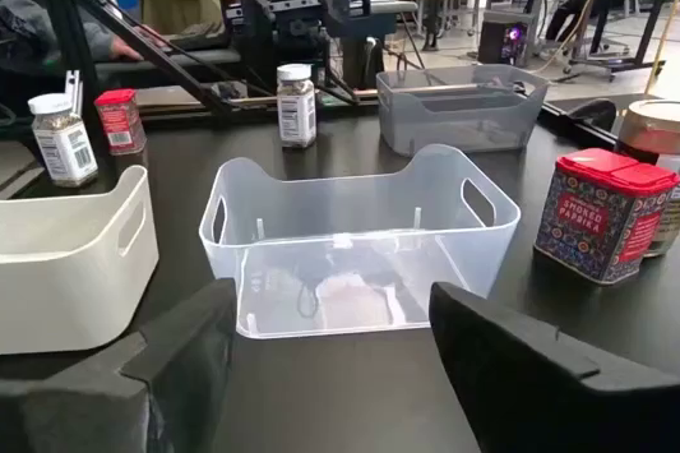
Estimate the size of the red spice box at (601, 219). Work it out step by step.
Actual size ≈ 9.2 cm
Endpoints: (584, 275), (622, 156)
Size in the image = √((622 - 584)² + (275 - 156)²) = 125 px
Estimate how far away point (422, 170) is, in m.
0.350
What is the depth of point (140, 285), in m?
0.326
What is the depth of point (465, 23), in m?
4.200
